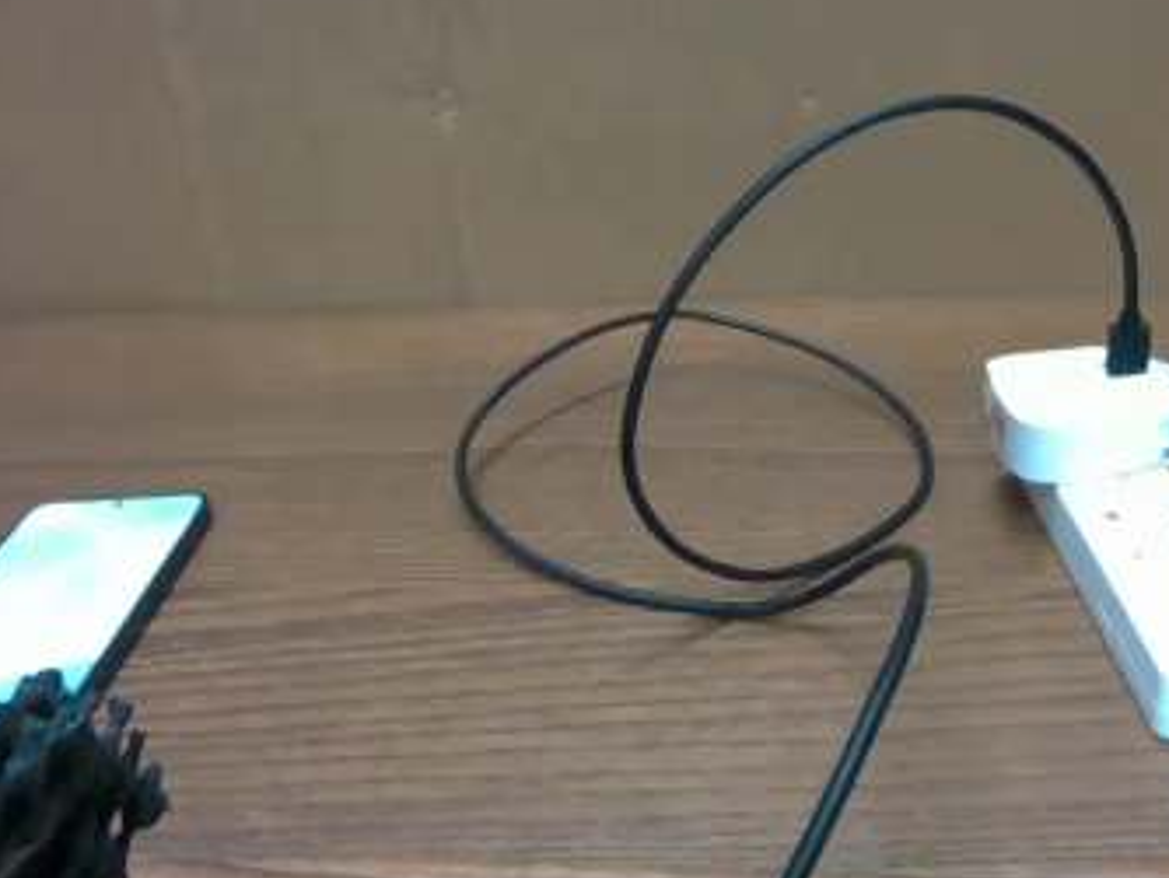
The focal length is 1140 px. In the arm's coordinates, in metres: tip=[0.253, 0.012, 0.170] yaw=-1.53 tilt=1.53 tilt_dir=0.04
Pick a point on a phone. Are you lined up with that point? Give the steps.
Phone: pixel (54, 606)
Where the gripper would land if lowered straight down: below the image
Gap right in the image ≈ -0.238 m
Gap up in the image ≈ 0.243 m
Image right, in the arm's axes = (cos(yaw), sin(yaw)) = (cos(-1.53), sin(-1.53)) = (0.041, -0.999)
Image up, in the arm's axes = (-sin(yaw), cos(yaw)) = (0.999, 0.041)
Move = gap right · image right + gap up · image up = -0.238 · (0.041, -0.999) + 0.243 · (0.999, 0.041) = (0.233, 0.248) m
Goal = tip + move = (0.253, 0.012) + (0.233, 0.248) = (0.486, 0.260) m
Distance to move = √(0.233² + 0.248²) = 0.340 m
Lined up (within 0.02 m)? 0.340 ≥ 0.02, so no
